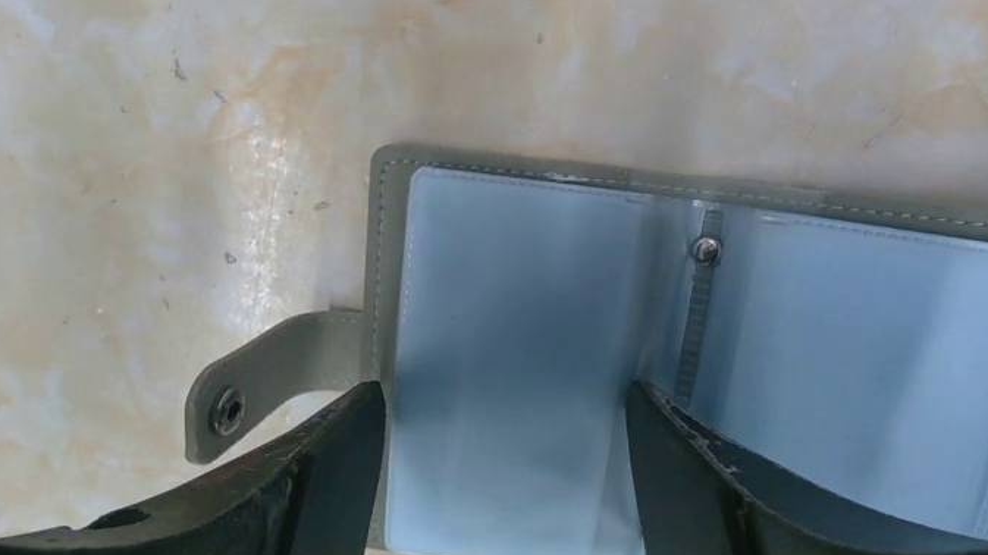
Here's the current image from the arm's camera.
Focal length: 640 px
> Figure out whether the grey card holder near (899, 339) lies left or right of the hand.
Pretty sure it's right.
